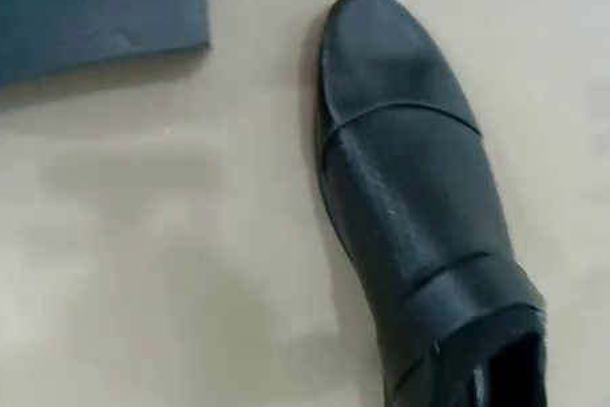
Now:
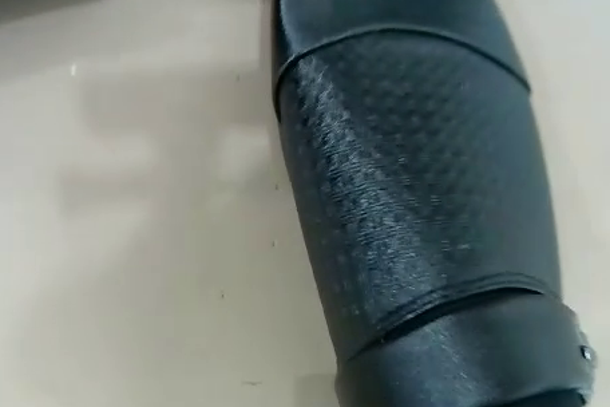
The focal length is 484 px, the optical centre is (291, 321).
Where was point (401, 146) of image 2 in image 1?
[410, 177]
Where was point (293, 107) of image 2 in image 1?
[338, 160]
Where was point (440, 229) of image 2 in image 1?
[439, 223]
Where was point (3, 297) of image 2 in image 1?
[105, 303]
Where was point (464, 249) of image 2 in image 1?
[454, 233]
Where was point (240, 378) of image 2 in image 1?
[294, 357]
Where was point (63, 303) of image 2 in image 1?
[158, 305]
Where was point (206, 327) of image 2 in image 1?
[269, 318]
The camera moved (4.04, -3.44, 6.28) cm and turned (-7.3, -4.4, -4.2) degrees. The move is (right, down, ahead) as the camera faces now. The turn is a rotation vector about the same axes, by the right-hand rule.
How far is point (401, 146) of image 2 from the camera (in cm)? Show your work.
Match in image 1: (410, 177)
Lens distortion: too large to triangulate
Estimated depth ≈ 11.1 cm
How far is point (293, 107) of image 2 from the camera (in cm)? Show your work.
Match in image 1: (338, 160)
Lens distortion: too large to triangulate
Estimated depth ≈ 12.2 cm
